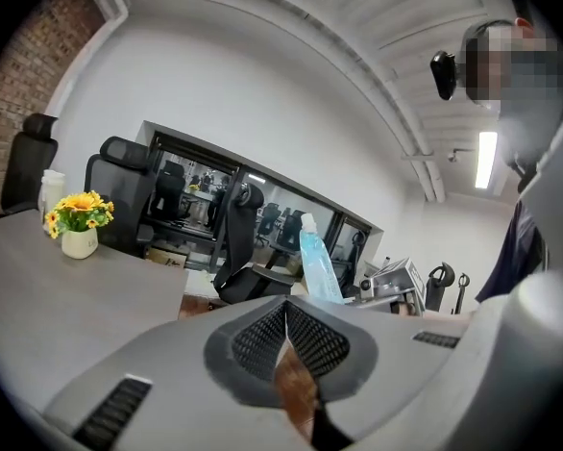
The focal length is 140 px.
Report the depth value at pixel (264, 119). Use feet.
From the viewpoint of this photo, pixel (264, 119) is 3.5 ft away.

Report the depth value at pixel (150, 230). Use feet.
From the viewpoint of this photo, pixel (150, 230) is 2.0 ft away.

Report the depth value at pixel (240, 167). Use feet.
From the viewpoint of this photo, pixel (240, 167) is 4.3 ft away.

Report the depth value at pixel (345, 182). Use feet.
From the viewpoint of this photo, pixel (345, 182) is 5.3 ft away.

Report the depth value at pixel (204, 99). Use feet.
From the viewpoint of this photo, pixel (204, 99) is 2.8 ft away.

